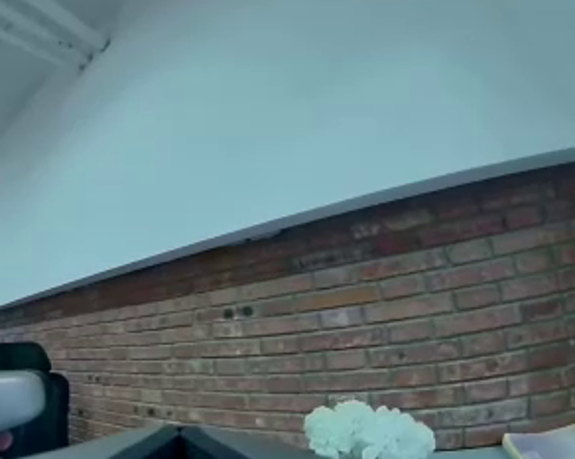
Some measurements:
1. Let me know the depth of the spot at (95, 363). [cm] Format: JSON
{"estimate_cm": 107.1}
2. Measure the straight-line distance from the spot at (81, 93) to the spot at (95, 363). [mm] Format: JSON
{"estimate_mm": 1526}
